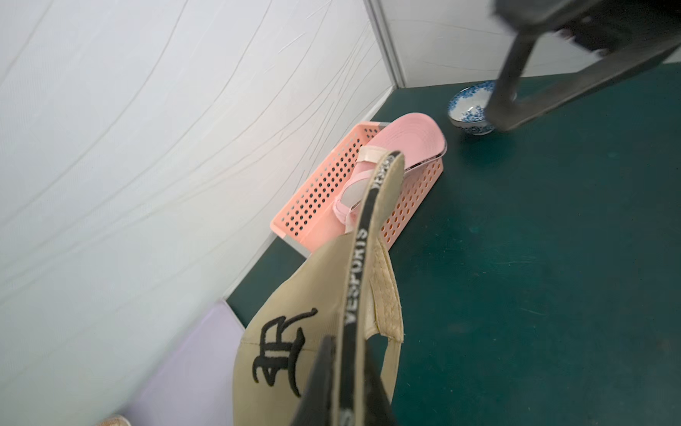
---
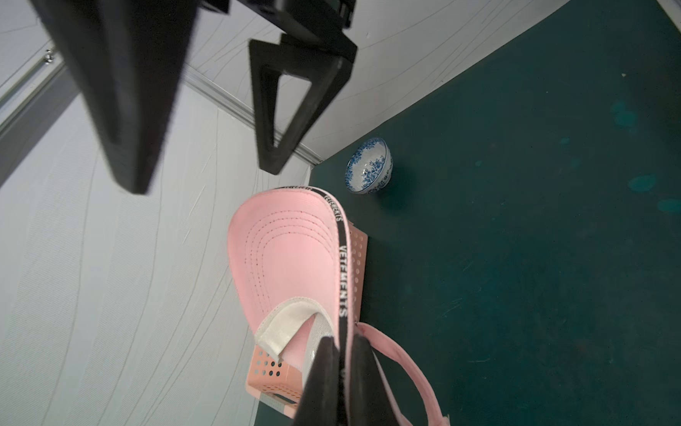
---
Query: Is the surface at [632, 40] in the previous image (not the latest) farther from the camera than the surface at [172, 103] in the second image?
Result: Yes
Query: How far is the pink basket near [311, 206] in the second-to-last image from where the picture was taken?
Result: 54.5cm
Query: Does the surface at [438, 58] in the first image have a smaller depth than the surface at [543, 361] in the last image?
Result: No
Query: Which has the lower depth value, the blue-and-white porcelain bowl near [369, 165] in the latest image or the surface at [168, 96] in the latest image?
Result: The surface at [168, 96] in the latest image
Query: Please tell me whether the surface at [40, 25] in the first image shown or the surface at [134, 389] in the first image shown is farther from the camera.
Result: The surface at [134, 389] in the first image shown
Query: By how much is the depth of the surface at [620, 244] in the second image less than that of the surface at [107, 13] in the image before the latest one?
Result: 11.4cm
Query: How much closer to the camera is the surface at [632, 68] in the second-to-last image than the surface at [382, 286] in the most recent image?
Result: 33.9cm
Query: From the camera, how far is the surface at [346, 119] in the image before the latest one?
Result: 70.9cm
